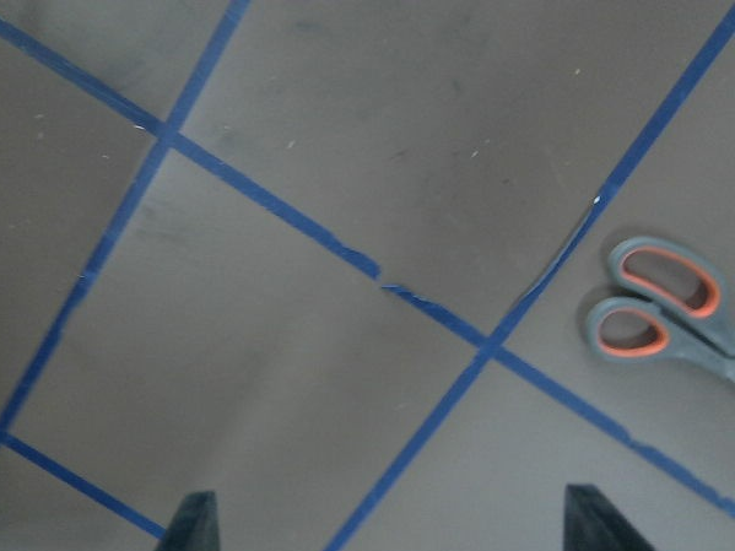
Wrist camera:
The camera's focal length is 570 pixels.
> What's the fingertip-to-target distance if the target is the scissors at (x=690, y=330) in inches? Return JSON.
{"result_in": 10.5}
